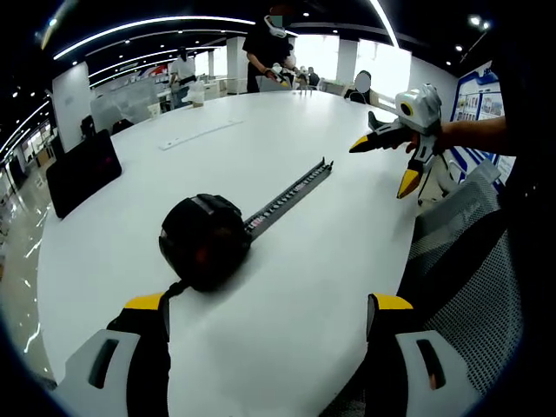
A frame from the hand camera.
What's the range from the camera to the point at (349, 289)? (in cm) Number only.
18.1
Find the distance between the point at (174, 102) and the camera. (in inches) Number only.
87.1
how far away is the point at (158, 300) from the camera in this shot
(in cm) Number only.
8.2
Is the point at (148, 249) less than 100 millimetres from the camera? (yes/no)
No
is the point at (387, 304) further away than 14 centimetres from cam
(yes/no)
No
